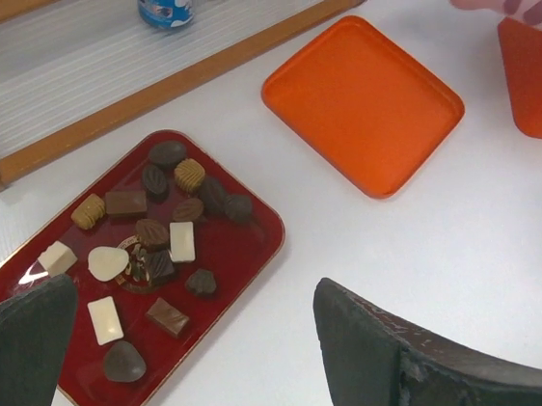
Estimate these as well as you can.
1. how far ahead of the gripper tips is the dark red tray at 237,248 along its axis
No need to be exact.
approx. 6 in
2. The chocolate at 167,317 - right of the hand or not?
no
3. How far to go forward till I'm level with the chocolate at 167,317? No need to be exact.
approx. 3 in
